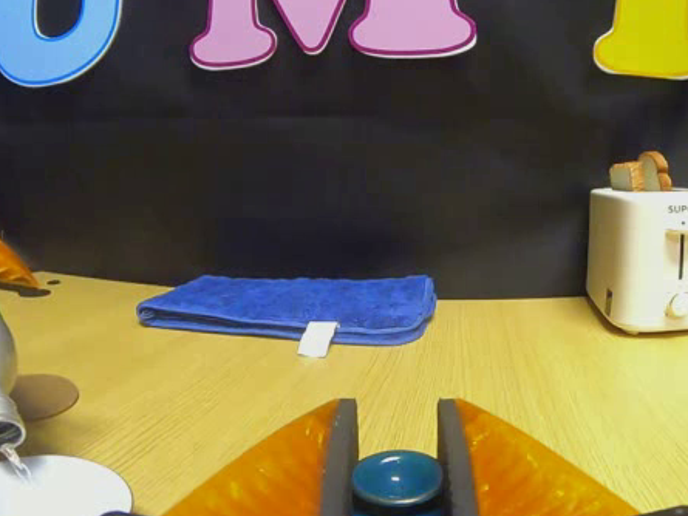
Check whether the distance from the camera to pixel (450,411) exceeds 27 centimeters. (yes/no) No
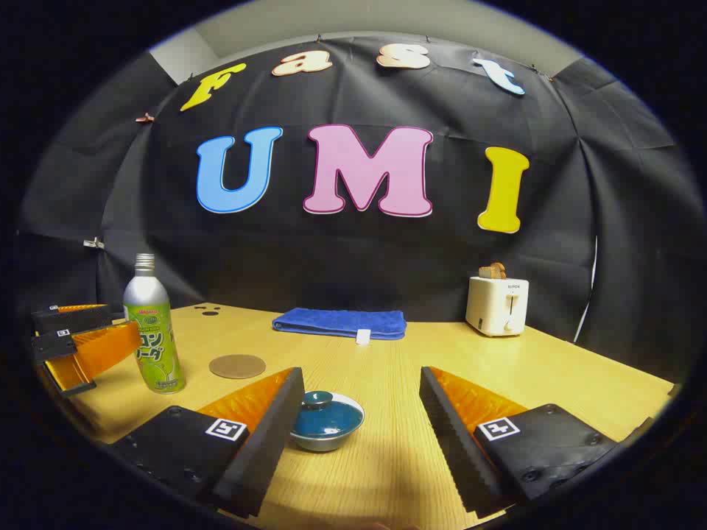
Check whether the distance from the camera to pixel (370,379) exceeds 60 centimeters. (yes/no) No
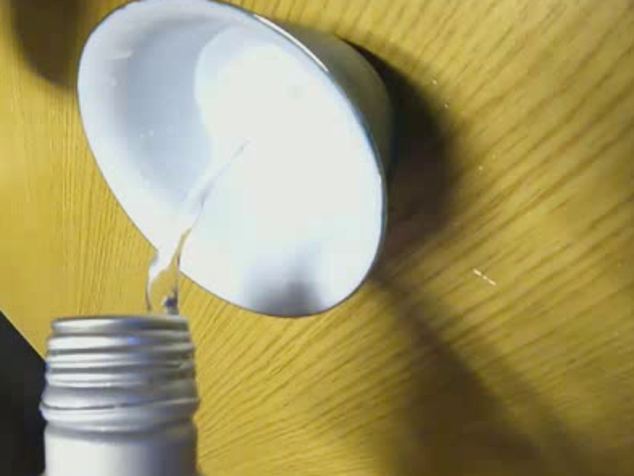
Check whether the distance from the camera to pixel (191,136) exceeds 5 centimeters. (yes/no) Yes
